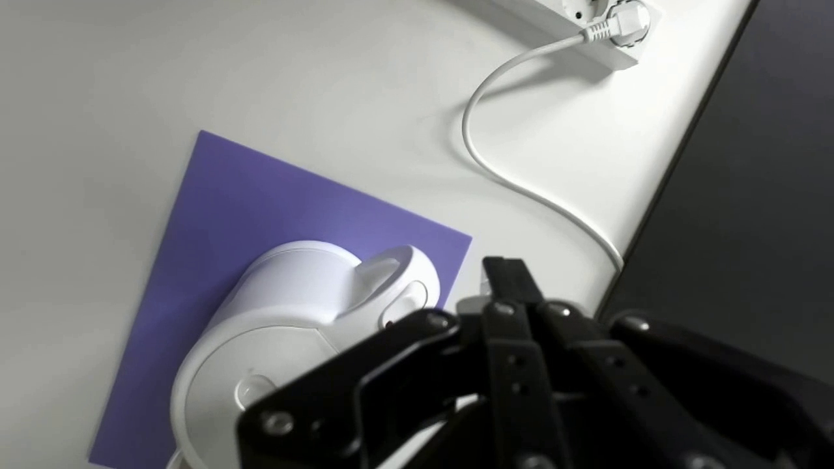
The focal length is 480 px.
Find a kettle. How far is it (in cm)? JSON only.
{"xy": [260, 365], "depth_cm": 26.3}
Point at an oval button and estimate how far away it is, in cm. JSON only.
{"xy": [407, 299], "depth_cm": 28.3}
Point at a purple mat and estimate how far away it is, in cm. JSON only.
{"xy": [221, 189], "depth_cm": 41.6}
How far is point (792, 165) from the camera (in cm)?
47.3
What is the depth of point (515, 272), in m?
0.15
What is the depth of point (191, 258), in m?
0.42
